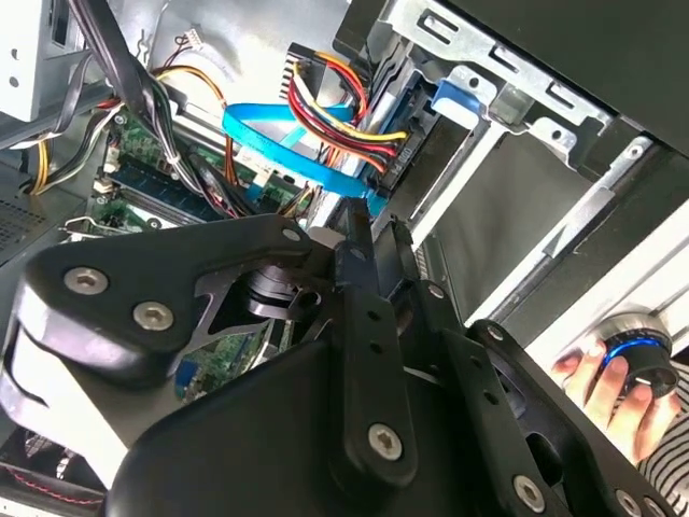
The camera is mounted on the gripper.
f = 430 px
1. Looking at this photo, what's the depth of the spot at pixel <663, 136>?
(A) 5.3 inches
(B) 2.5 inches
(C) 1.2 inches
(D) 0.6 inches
A
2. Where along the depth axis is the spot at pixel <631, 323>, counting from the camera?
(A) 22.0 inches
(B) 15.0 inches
B
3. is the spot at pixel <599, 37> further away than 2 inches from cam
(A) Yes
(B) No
A
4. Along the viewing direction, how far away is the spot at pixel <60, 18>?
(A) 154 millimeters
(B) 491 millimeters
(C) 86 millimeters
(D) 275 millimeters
D
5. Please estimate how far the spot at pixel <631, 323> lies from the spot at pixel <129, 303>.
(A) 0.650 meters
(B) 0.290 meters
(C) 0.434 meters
C
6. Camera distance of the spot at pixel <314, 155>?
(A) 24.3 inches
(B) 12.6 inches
B
